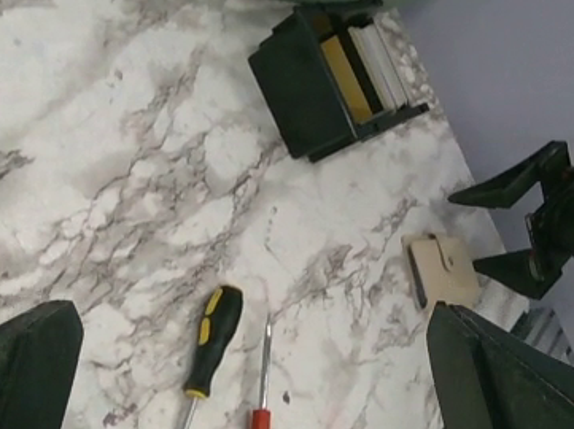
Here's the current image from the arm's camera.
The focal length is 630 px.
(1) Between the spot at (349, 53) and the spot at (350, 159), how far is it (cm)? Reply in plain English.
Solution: distance from the spot at (350, 159) to the spot at (349, 53) is roughly 10 centimeters
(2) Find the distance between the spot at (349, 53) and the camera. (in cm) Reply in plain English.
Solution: The photo places the spot at (349, 53) at a depth of 61 centimeters.
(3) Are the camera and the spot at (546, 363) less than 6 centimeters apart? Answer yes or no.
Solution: No
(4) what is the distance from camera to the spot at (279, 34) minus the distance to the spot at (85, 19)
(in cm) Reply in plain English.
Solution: Compared with the spot at (85, 19), the spot at (279, 34) is farther from the lens by 8 centimeters.
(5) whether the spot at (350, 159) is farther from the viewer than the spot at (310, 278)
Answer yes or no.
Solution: Yes
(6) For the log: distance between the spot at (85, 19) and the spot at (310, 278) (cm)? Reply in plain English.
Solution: Measured point to point, the spot at (85, 19) and the spot at (310, 278) are 27 centimeters apart.
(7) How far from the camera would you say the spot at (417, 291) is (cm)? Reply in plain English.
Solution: The distance from the camera to the spot at (417, 291) is 65 centimeters.
